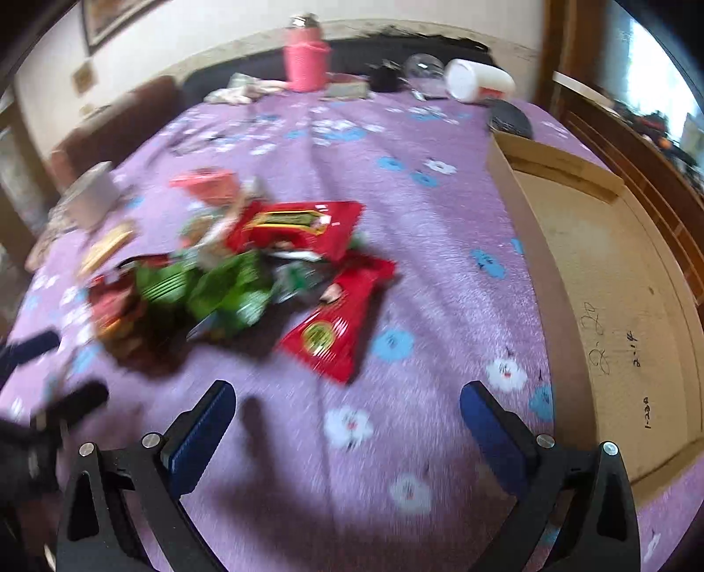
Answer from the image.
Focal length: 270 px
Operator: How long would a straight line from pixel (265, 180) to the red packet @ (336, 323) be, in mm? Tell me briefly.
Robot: 171 mm
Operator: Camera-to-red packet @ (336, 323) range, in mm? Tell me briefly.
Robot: Roughly 123 mm.
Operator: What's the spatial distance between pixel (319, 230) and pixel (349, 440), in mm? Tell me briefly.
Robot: Somewhere around 96 mm.
